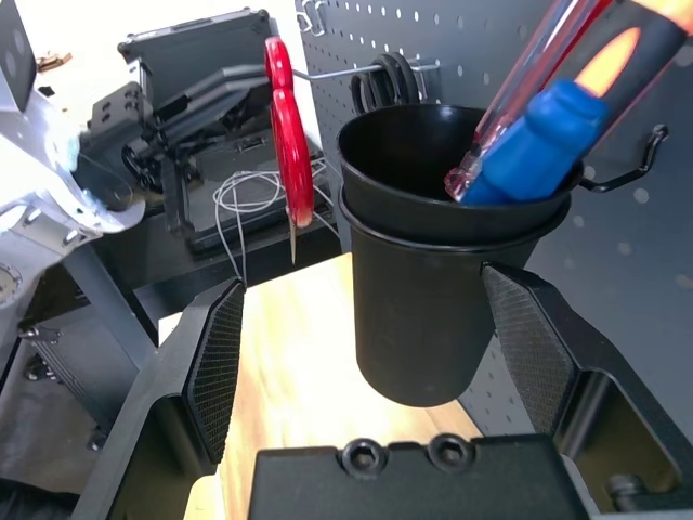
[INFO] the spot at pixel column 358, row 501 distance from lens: 5.7 cm
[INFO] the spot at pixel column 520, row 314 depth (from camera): 10.6 cm
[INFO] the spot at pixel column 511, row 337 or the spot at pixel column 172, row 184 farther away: The spot at pixel column 172, row 184
